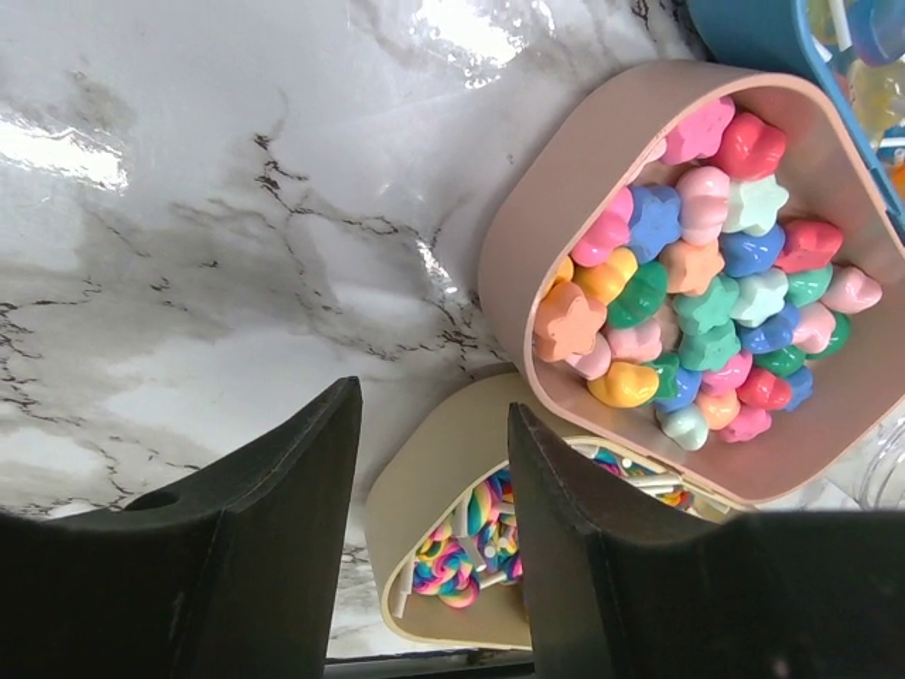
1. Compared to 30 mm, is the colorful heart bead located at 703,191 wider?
no
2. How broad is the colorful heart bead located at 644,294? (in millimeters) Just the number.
13
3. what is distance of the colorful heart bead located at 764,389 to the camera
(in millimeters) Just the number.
225
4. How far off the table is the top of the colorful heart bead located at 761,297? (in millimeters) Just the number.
21
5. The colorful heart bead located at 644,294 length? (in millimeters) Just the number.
23
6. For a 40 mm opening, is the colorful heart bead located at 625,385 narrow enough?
yes
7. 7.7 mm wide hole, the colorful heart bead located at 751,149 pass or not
no
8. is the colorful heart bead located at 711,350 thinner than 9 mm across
no
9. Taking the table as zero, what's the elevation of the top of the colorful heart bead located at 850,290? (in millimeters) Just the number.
26
